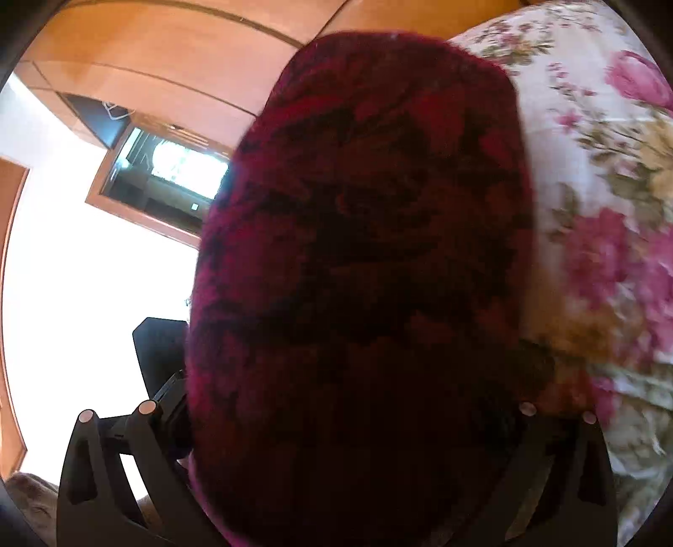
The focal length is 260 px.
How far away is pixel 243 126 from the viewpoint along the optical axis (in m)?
0.767

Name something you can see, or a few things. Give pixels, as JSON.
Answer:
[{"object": "shared crimson-and-black patterned knit garment", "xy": [362, 252]}]

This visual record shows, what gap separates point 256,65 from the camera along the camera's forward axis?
0.447m

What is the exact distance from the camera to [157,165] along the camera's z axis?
237.3cm

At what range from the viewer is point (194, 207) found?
269.1 cm
